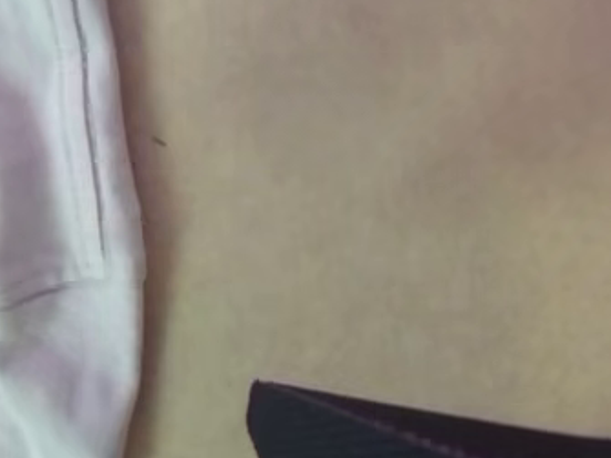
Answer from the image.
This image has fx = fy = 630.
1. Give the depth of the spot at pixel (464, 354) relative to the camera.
Maybe 170 millimetres.
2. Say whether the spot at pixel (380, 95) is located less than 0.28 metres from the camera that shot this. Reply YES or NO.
YES
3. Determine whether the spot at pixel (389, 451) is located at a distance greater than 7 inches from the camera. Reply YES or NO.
NO
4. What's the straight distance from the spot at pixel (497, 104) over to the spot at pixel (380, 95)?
Around 33 millimetres, point to point.
